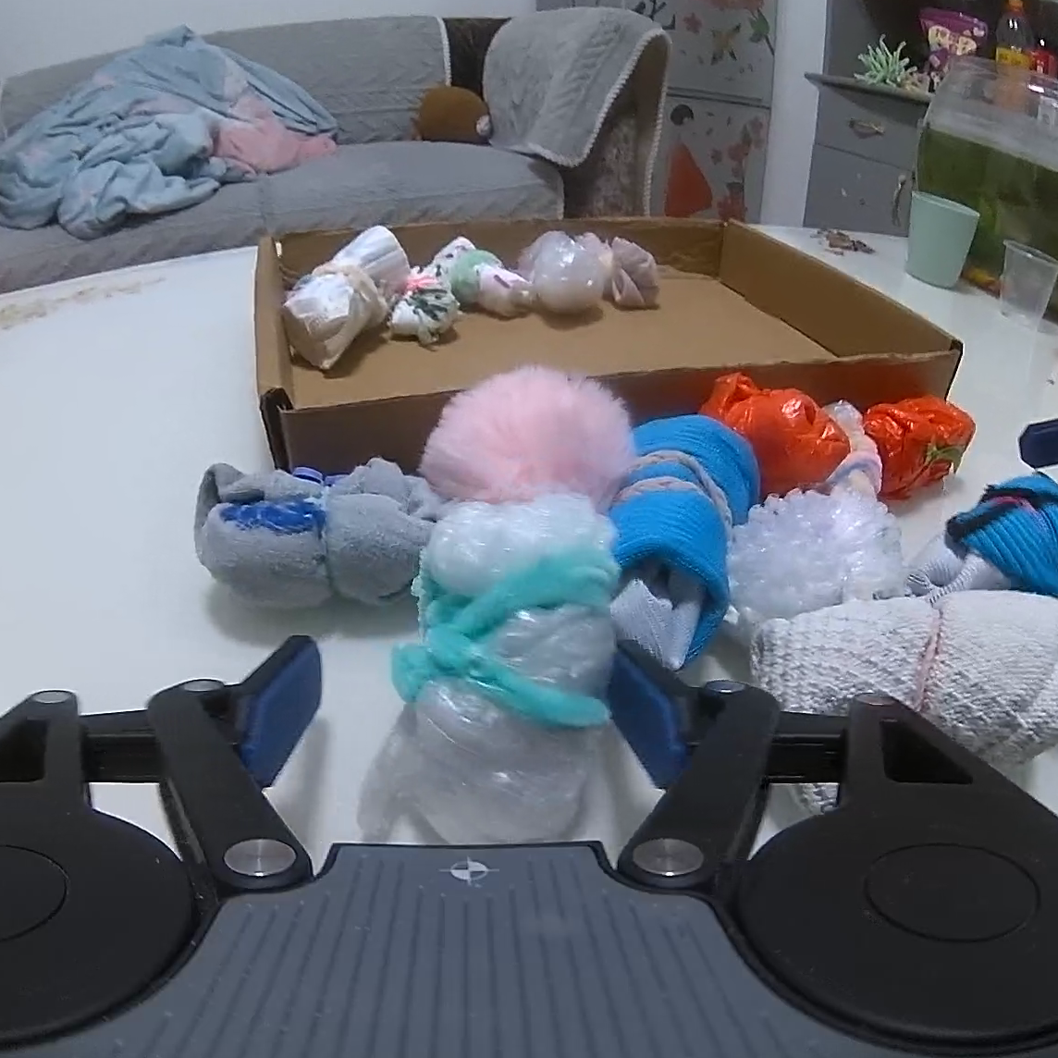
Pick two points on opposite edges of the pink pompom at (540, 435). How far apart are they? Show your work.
True span: about 5.7 cm
Edges: (433, 429), (631, 441)
Span in pixels = sqrt((631 - 433)^2 + (441 - 429)^2) = 198 px
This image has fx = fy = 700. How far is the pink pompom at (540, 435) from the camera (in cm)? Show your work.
Distance from the camera = focal length * true span / span in pixels = 700 * 5.7 / 198 = 20.2 cm
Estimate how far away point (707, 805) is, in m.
0.068
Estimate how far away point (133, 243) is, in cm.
103.1
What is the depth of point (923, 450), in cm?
24.0
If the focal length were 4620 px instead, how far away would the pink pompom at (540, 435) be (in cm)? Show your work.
Distance from the camera = focal length * true span / span in pixels = 4620 * 5.7 / 198 = 133.0 cm
